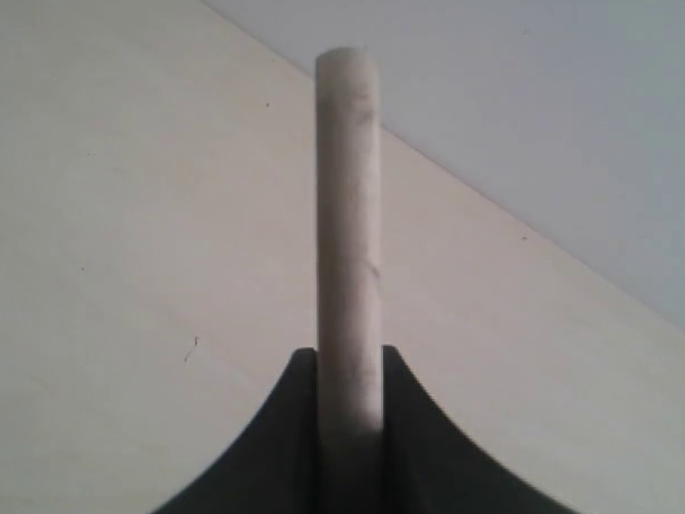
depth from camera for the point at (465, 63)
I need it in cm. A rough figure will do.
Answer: Somewhere near 43 cm.
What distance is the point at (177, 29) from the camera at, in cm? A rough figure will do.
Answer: 41 cm or so.
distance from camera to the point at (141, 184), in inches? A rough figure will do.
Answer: Roughly 12 in.
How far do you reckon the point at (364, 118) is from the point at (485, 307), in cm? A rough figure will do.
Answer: The distance is about 34 cm.
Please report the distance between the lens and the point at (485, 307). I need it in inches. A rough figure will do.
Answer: Approximately 16 in.
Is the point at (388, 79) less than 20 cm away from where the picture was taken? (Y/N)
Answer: N
